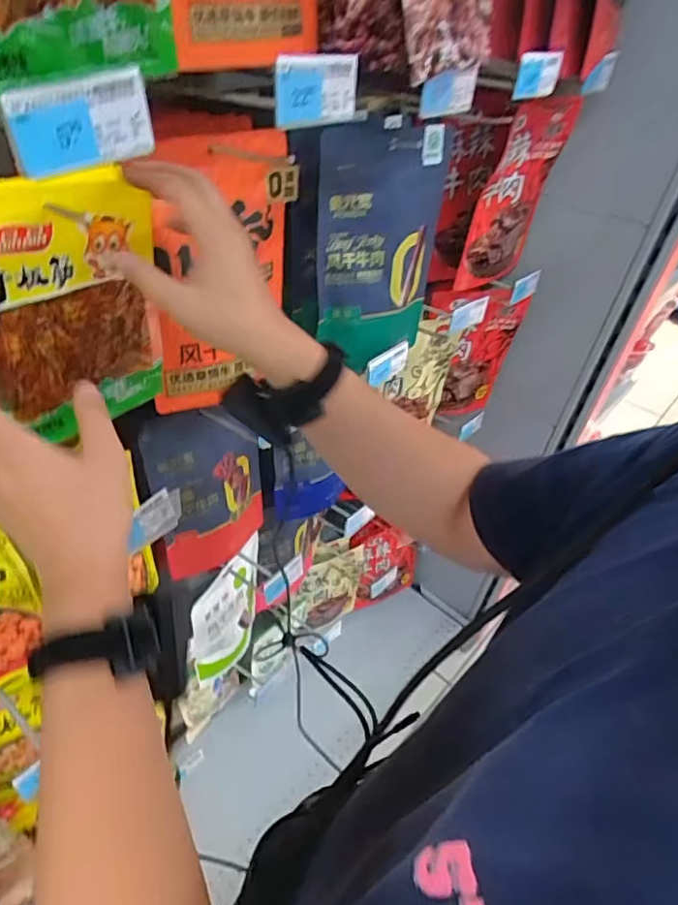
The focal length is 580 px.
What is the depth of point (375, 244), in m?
0.681
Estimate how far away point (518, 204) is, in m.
0.929
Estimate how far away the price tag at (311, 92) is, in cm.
44.0
